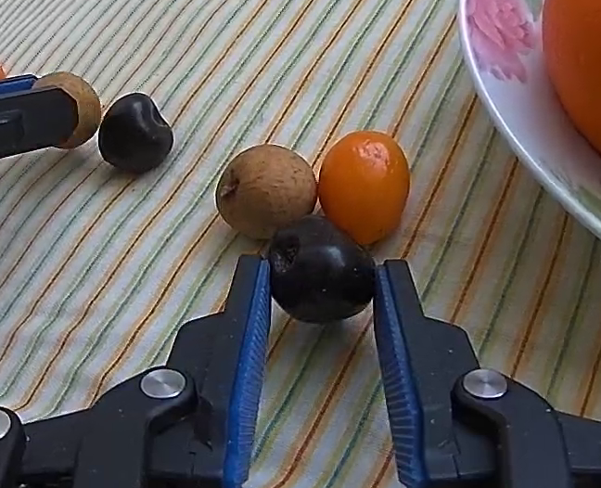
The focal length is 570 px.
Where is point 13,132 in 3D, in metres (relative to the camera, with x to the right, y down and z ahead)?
(-0.083, -0.029, 0.148)

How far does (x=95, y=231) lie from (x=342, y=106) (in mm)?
89

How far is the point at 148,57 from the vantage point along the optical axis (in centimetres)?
21.6

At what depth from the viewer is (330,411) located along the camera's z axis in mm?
130

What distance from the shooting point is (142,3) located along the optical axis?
9.35 inches

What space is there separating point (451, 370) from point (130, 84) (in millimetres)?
173

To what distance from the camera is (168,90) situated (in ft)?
0.66

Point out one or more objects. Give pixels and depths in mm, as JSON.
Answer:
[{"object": "small orange fruit", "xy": [364, 187], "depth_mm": 140}, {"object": "flowered white bowl", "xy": [506, 9], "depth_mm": 145}, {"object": "dark plum-like fruit", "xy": [321, 283], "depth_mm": 121}]

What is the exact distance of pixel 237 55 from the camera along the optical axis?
201 mm

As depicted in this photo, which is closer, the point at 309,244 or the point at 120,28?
the point at 309,244

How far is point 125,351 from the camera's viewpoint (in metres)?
0.15

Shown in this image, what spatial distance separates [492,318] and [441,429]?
0.207ft

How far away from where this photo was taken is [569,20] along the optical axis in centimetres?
10.9

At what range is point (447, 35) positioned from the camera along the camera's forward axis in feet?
0.59

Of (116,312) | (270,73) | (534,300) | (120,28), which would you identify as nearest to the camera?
(534,300)

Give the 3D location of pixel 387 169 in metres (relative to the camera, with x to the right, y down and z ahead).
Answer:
(0.022, -0.018, 0.141)

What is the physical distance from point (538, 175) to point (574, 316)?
0.04 metres

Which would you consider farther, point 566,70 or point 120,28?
point 120,28
